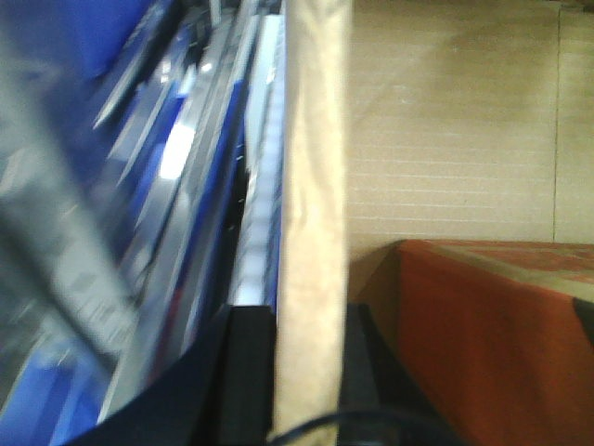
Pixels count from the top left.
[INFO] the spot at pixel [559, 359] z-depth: 0.147 meters
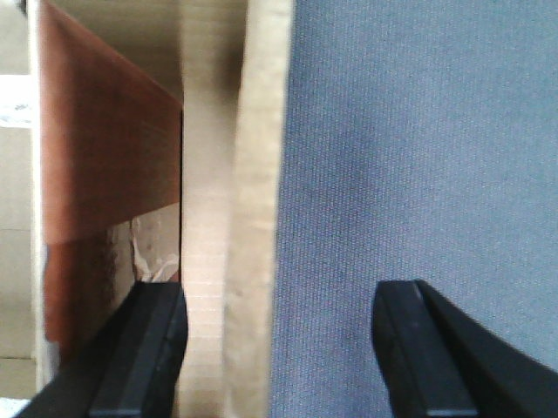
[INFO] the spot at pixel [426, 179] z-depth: 0.266 meters
